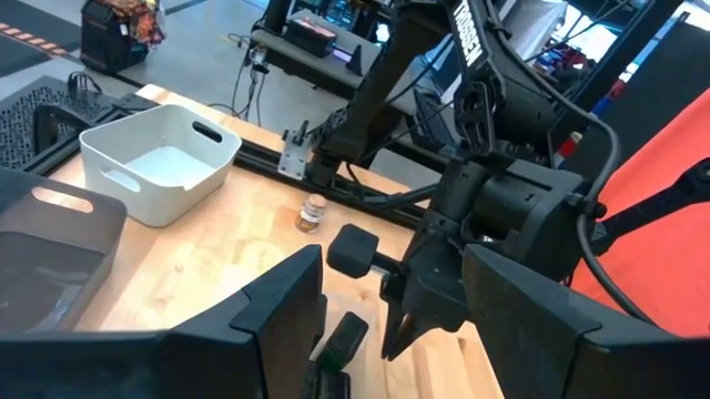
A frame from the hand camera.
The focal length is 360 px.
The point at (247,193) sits 626 mm from the camera.
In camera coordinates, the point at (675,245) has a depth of 1811 mm.
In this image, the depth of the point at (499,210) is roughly 259 mm.
